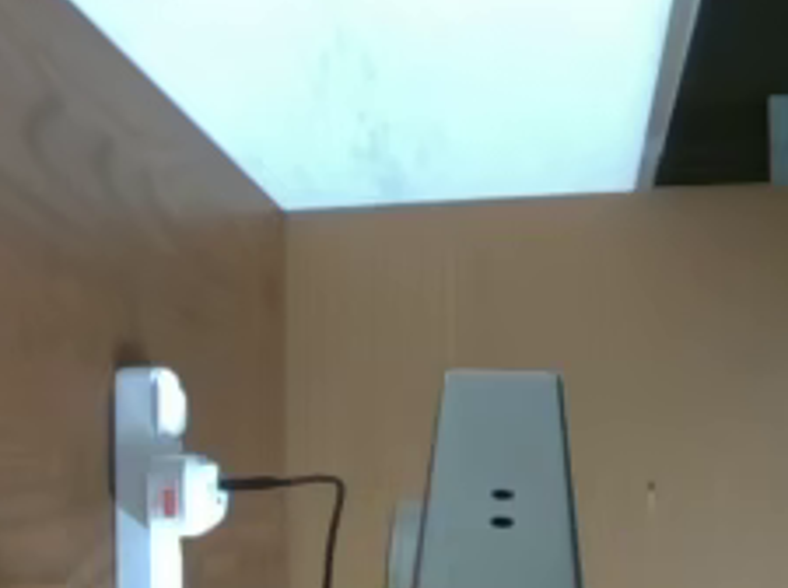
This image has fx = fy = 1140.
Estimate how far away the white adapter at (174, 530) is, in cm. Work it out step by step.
True size ≈ 5.9 cm
Endpoints: (118, 532), (209, 530)
Size in the image = √((209 − 118)² + (532 − 530)²) = 91 px
Depth = focal length × true size / size in the image = 1140 × 5.9 / 91 = 73.9 cm
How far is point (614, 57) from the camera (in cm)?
78.9
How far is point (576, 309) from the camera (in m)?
1.11
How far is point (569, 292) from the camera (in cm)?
111.7
